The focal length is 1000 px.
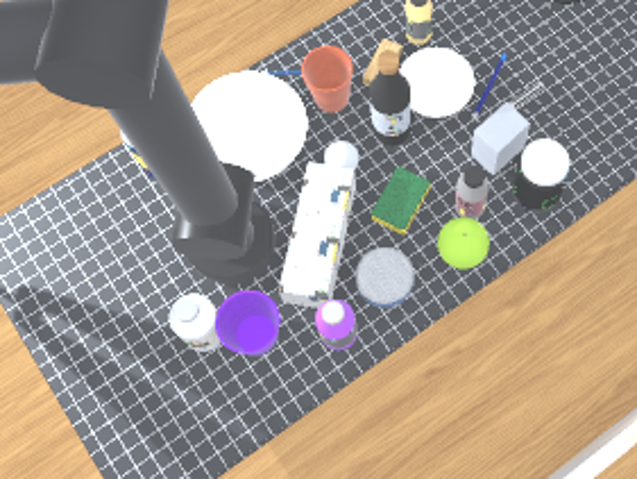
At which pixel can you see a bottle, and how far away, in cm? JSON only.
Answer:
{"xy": [336, 325], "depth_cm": 137.6}

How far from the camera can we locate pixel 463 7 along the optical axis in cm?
162.4

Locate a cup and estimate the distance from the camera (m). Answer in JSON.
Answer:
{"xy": [327, 73], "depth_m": 1.575}

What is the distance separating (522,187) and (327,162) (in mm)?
298

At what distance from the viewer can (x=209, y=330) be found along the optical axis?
4.625 feet

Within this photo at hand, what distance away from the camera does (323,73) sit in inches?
61.87

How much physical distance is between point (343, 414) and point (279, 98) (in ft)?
2.769

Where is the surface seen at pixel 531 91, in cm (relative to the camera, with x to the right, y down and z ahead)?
(33.8, -23.4, 155.1)

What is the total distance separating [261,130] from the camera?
62.33 inches

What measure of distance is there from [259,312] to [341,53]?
405 millimetres

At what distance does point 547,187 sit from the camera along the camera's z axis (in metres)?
1.400

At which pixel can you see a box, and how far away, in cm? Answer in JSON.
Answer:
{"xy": [499, 139], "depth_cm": 144.6}

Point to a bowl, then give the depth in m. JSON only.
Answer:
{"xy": [252, 121], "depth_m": 1.589}

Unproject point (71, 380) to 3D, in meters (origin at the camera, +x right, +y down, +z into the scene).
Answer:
(-0.344, 0.196, 1.496)

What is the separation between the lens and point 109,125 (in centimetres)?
241.7

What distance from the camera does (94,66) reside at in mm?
878

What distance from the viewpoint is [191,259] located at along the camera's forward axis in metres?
1.497
